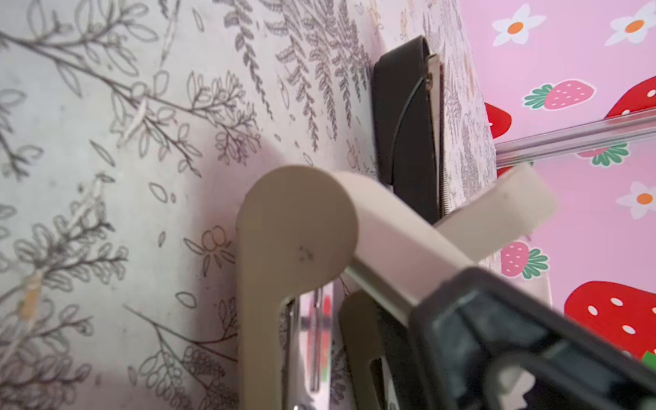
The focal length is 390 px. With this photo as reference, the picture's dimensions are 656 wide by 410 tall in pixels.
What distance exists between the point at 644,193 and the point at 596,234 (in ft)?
0.295

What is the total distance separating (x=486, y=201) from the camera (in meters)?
0.125

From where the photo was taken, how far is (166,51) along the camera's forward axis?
0.297ft

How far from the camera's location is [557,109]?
771 mm

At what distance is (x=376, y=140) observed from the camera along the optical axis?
0.213 meters

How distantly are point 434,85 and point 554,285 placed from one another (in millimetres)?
644

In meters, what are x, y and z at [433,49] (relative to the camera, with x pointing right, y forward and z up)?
(0.085, 0.370, 0.121)

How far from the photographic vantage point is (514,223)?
0.402 feet

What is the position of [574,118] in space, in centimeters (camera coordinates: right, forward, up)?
(42.5, 79.0, 13.3)

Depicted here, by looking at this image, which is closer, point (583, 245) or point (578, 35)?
point (578, 35)

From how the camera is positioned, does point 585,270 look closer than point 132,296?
No

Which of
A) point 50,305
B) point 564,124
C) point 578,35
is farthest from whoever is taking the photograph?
point 564,124

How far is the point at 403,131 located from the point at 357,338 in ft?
0.337

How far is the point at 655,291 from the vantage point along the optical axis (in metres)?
0.668

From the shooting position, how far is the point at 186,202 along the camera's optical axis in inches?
3.48

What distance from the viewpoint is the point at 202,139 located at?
9.7 centimetres

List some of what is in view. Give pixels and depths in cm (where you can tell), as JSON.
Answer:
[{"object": "cream stapler", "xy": [296, 220]}, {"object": "black stapler", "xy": [406, 124], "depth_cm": 20.5}]

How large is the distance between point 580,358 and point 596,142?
33.54 inches
